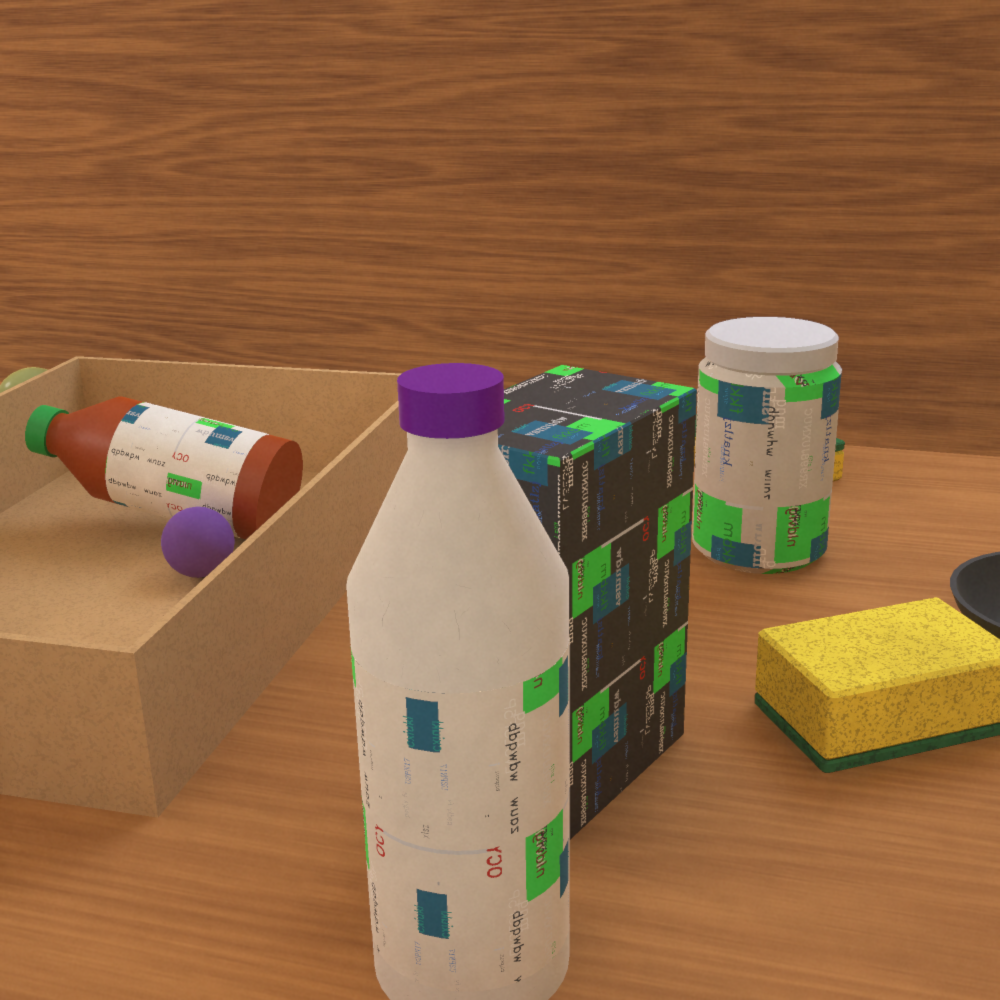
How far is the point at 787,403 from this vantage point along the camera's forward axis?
66.5 cm

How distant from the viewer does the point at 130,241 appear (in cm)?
118.7

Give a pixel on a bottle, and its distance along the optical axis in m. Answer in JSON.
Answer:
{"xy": [462, 709], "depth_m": 0.359}

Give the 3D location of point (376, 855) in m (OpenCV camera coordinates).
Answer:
(-0.039, 0.111, 0.396)

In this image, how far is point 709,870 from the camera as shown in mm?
472

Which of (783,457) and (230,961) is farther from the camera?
(783,457)

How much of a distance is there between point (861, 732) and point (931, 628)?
69mm

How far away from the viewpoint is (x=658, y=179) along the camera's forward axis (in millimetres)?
1024

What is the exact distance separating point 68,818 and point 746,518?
37.7cm

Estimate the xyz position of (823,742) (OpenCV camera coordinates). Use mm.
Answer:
(134, 100, 524)

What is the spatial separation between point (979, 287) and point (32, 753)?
2.557 feet

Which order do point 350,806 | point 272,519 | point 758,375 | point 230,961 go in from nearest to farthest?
point 230,961 < point 350,806 < point 272,519 < point 758,375

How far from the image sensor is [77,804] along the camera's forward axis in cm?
51.8

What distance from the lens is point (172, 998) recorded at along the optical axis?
41.8 centimetres

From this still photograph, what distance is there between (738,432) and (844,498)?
16.5 centimetres

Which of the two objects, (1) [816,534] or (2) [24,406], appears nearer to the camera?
(1) [816,534]

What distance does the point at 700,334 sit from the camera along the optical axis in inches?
41.76

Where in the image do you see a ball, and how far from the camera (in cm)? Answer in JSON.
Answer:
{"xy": [197, 541], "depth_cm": 69.0}

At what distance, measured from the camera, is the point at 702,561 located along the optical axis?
0.725m
